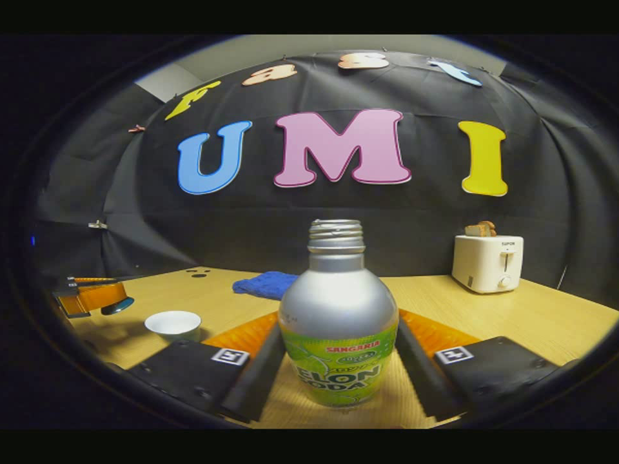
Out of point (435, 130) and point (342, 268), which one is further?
point (435, 130)

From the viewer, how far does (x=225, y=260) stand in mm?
661

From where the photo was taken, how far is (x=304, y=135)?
0.542 metres

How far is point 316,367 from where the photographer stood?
96 millimetres

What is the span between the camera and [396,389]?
132 millimetres

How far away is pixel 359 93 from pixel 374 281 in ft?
2.185

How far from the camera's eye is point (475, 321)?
0.782 ft

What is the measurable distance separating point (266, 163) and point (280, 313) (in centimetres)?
56.6

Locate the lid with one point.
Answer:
[117,307]

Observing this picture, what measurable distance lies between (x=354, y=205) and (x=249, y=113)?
1.669 ft

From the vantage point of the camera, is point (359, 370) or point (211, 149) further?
point (211, 149)

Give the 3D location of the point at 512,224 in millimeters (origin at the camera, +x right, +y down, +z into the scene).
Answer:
(661, -36, 428)

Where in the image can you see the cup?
[173, 324]

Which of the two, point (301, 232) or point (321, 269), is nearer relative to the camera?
point (321, 269)

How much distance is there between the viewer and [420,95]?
1.485 feet

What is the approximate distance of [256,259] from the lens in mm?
639

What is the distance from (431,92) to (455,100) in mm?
93

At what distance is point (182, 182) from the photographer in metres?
0.597

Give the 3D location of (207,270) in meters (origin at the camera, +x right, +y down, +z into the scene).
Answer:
(-0.391, 0.159, 0.704)
